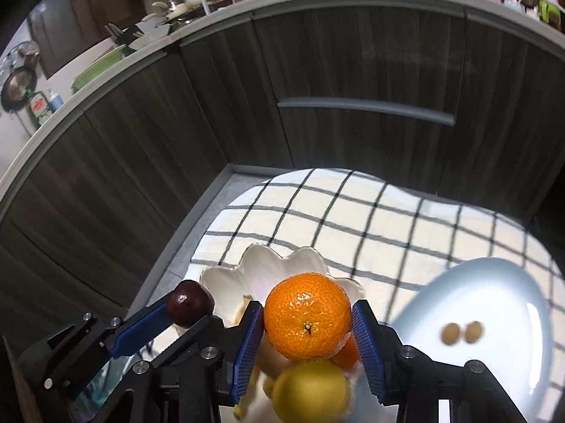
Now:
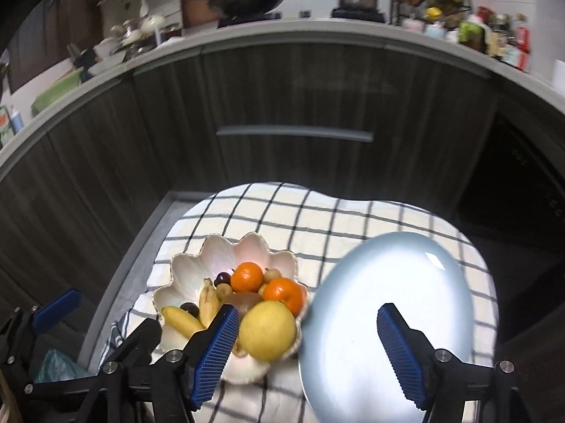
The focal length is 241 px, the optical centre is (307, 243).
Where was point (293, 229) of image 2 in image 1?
[363, 235]
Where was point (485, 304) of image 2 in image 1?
[562, 359]
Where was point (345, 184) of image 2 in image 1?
[421, 170]
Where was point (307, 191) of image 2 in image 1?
[382, 185]
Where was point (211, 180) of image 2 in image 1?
[273, 155]
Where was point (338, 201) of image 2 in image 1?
[420, 202]
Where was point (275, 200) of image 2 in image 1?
[342, 193]
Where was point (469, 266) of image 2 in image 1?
[556, 309]
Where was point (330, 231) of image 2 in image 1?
[409, 244]
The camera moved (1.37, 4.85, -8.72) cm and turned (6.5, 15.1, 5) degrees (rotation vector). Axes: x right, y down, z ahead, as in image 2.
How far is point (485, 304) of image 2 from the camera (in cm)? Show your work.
Match in image 1: (562, 359)
Lens distortion: too large to triangulate
Depth ≈ 30.6 cm
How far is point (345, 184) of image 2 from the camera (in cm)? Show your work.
Match in image 1: (421, 170)
Lens distortion: too large to triangulate
Depth ≈ 93.8 cm
